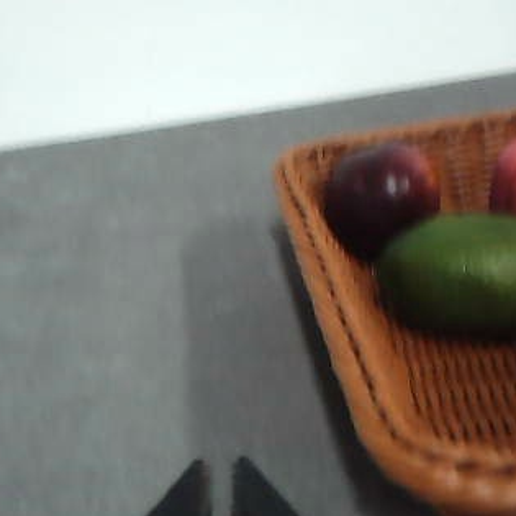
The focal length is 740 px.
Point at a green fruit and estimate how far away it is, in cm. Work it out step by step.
Location: (477, 271)
Endpoints: (476, 213), (476, 339)
Size in pixels = 339 - 213 = 126 px
True size: about 5.6 cm
Depth = focal length * true size / size in pixels = 740 * 5.6 / 126 = 32.9 cm
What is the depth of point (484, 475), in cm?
21.6
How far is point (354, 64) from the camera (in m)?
0.697
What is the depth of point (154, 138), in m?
0.689
